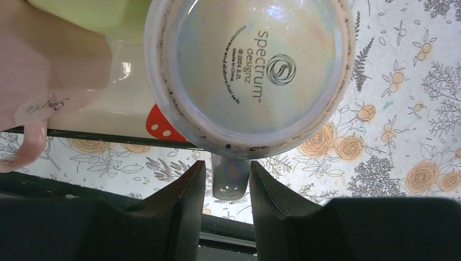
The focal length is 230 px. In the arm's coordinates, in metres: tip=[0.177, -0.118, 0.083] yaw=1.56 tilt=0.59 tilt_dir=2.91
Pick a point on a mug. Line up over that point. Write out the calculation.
Mug: pixel (248, 58)
Where the gripper would land: (228, 162)
Gap right in the picture ≈ 0.001 m
Gap up in the picture ≈ 0.063 m
Picture right, in the arm's axes = (cos(yaw), sin(yaw)) = (cos(1.56), sin(1.56)) = (0.011, 1.000)
Picture up, in the arm's axes = (-sin(yaw), cos(yaw)) = (-1.000, 0.011)
Move = gap right * picture right + gap up * picture up = 0.001 * (0.011, 1.000) + 0.063 * (-1.000, 0.011) = (-0.063, 0.002) m
New position = tip + move = (0.177, -0.118) + (-0.063, 0.002) = (0.114, -0.116) m
Distance to move = sqrt((-0.063)^2 + 0.002^2) = 0.063 m
Lined up before moving (within 0.02 m)? 0.063 >= 0.02, so no
